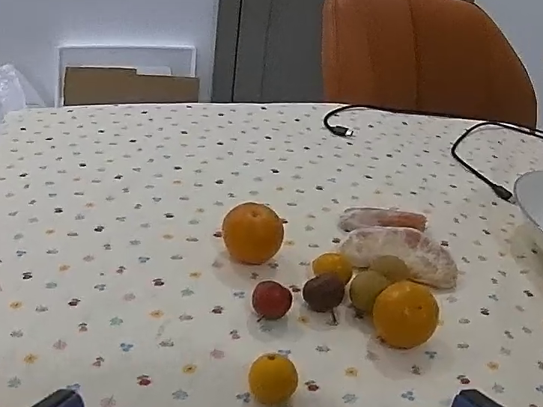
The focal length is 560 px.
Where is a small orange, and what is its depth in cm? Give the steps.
Position in the image: (407, 307)
Edge pixels: (405, 280), (405, 348)
Size in the image = 348 - 280 = 68 px
True size ≈ 3.9 cm
Depth = focal length × true size / size in the image = 560 × 3.9 / 68 = 32.1 cm
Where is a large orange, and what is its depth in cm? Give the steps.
Position in the image: (253, 230)
Edge pixels: (222, 233), (283, 233)
Size in the image = 283 - 222 = 61 px
True size ≈ 4.1 cm
Depth = focal length × true size / size in the image = 560 × 4.1 / 61 = 37.6 cm
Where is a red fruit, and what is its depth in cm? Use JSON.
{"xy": [270, 298], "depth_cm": 32.9}
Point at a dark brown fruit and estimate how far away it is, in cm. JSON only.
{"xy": [323, 291], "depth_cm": 34.1}
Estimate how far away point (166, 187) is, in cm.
47.0
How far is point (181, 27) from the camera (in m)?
1.708
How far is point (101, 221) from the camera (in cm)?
41.5
